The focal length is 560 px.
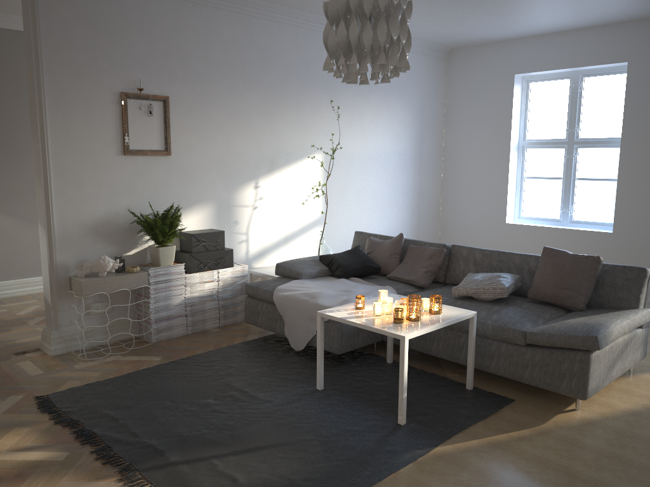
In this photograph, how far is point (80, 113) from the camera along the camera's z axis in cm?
405

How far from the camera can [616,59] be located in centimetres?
566

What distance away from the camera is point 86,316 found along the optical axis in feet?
14.0

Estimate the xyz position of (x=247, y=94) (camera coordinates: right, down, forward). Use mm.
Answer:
(-695, -1416, 5032)

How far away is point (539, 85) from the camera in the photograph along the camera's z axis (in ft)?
21.4

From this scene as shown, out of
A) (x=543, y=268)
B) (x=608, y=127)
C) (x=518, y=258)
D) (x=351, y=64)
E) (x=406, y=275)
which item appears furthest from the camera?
(x=608, y=127)

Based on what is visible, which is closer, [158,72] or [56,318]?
[56,318]

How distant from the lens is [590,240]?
604cm

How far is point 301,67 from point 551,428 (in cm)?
392

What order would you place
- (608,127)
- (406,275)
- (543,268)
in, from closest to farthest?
(543,268)
(406,275)
(608,127)

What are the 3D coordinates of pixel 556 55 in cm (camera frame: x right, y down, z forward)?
(250, -213, 608)

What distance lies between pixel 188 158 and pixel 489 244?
12.8 ft

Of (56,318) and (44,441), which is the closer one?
(44,441)

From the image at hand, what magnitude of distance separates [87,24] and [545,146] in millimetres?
4940

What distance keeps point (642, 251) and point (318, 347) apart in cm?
398

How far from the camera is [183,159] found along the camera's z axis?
4.67m

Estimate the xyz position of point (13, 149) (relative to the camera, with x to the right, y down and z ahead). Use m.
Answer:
(-3.15, -1.04, 5.69)

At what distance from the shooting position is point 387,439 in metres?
2.88

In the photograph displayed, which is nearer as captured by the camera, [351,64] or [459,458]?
[351,64]

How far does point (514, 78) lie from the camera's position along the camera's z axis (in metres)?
6.45

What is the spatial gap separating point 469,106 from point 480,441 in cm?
497

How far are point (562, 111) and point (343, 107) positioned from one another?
2527 millimetres

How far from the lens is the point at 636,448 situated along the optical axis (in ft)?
9.27
